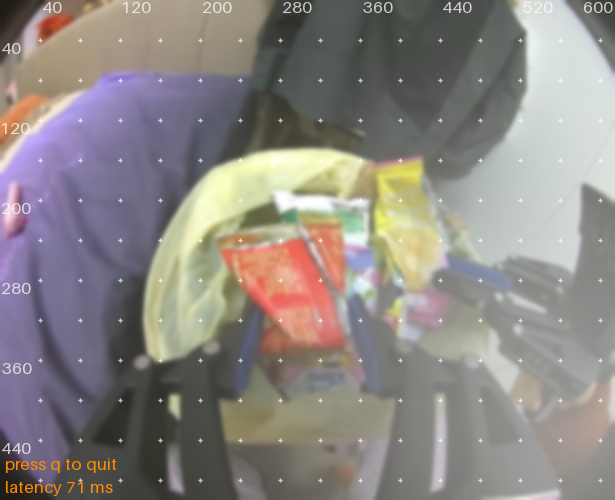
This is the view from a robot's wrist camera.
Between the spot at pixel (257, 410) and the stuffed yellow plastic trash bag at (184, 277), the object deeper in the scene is the stuffed yellow plastic trash bag at (184, 277).
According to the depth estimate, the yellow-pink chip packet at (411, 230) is 15.0 cm from the camera.
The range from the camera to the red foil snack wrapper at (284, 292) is 10.1 cm.
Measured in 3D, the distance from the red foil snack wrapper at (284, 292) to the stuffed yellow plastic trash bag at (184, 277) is 5.4 cm.
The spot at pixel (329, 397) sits 8.9 cm from the camera.
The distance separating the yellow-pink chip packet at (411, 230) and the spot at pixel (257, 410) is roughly 14.2 cm.
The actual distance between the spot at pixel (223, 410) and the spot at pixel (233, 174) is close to 14.6 cm.
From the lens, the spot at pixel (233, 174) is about 15.7 cm away.
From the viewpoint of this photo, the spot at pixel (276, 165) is 17.8 cm away.
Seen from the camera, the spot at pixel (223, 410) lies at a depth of 8.2 cm.
